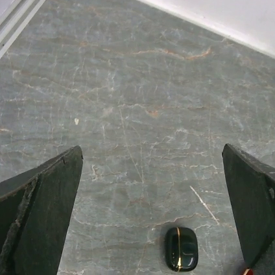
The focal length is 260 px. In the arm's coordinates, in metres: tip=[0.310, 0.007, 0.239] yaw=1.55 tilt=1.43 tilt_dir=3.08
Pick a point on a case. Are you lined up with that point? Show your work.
Case: pixel (181, 249)
Going straight down, the gripper lands at: (106, 219)
Gap right in the picture ≈ 0.096 m
Gap up in the picture ≈ -0.036 m
Picture right, in the arm's axes = (cos(yaw), sin(yaw)) = (cos(1.55), sin(1.55)) = (0.021, 1.000)
Picture up, in the arm's axes = (-sin(yaw), cos(yaw)) = (-1.000, 0.021)
Move = gap right × picture right + gap up × picture up = 0.096 × (0.021, 1.000) + (-0.036) × (-1.000, 0.021) = (0.038, 0.095) m
Goal = tip + move = (0.310, 0.007) + (0.038, 0.095) = (0.348, 0.102) m
Length of the move = √(0.038² + 0.095²) = 0.102 m
Lined up (within 0.02 m)? 0.102 ≥ 0.02, so no
